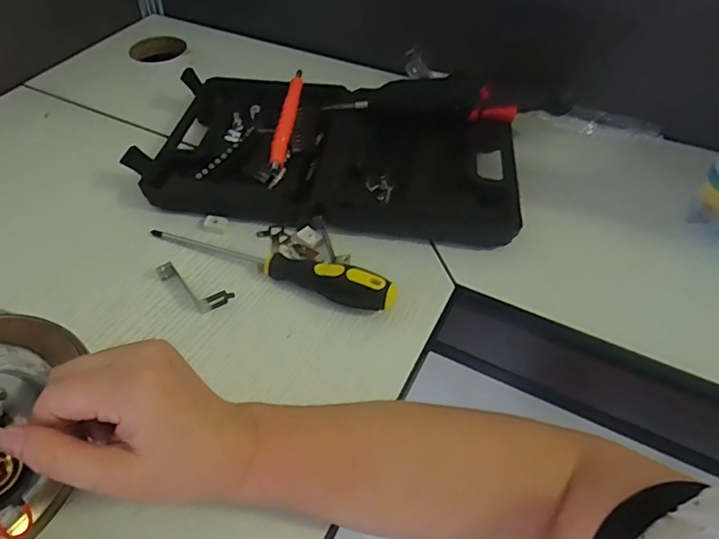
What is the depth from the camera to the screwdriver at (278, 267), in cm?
41.8
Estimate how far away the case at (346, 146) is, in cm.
51.1
